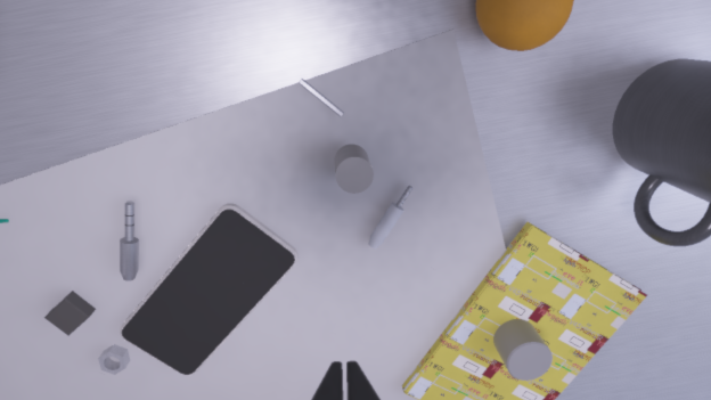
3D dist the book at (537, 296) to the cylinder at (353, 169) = 19.1 cm
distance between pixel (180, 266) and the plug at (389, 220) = 15.9 cm
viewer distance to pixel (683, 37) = 33.6 cm
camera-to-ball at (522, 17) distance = 27.3 cm
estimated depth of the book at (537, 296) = 38.6 cm
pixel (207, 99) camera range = 32.9 cm
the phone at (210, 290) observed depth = 36.7 cm
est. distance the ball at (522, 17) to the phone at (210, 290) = 28.5 cm
